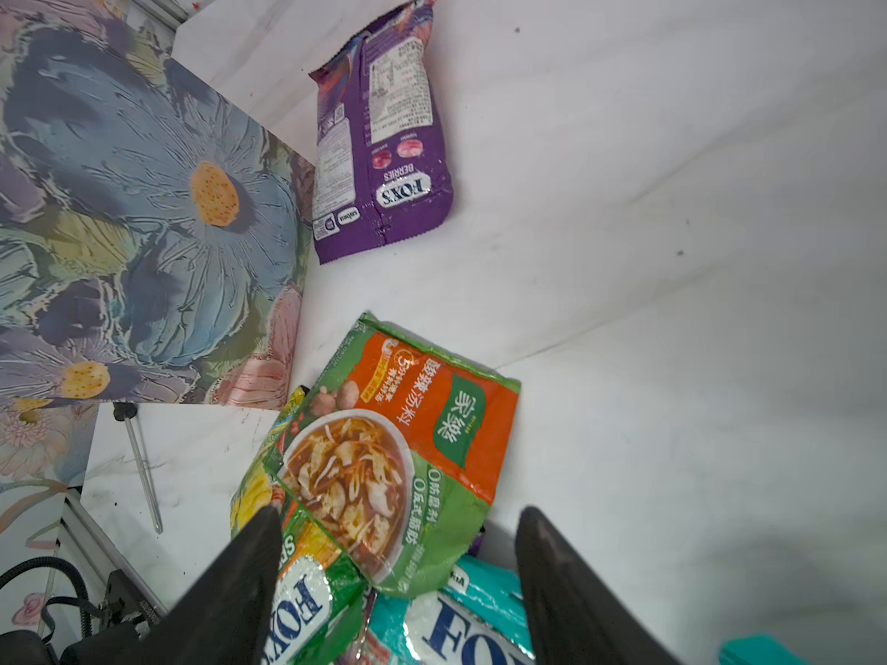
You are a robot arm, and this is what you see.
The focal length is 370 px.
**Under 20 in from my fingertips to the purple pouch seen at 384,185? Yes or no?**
yes

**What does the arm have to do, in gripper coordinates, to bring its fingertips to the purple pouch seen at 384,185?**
left by 0.2 in / up by 1.8 in / forward by 8.5 in

